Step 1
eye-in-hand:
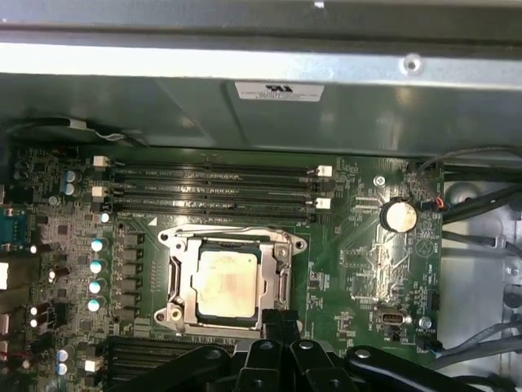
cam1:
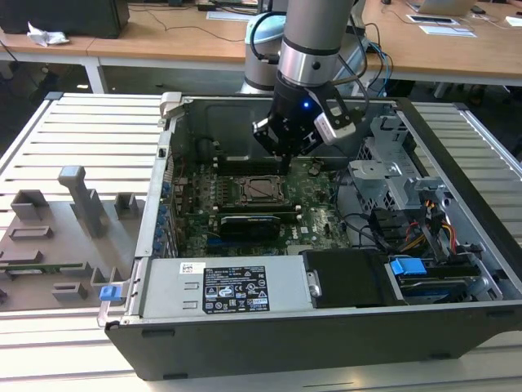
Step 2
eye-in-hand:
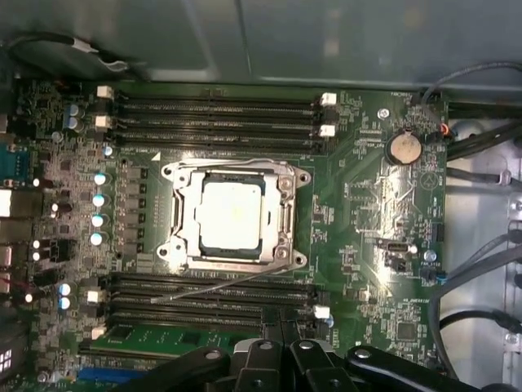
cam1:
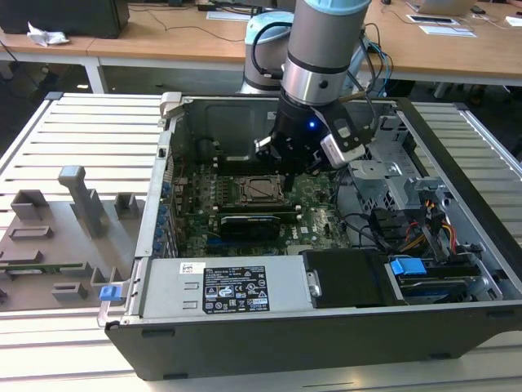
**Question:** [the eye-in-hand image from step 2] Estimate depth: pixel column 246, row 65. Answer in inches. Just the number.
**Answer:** 7.8

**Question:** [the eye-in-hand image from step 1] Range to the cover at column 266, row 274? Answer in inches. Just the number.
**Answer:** 8.5

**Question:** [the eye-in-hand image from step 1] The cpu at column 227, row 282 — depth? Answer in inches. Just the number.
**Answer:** 8.5

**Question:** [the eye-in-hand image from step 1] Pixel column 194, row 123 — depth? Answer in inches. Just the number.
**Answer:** 6.6

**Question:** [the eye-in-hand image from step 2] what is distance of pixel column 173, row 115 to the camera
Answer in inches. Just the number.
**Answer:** 8.8

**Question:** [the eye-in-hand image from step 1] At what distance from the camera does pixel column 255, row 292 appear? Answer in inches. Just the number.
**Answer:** 8.5

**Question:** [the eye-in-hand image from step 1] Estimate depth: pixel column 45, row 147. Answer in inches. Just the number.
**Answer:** 9.1

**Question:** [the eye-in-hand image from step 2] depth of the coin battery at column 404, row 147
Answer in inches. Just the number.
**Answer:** 8.4

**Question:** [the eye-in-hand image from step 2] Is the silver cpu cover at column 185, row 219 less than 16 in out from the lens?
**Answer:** yes

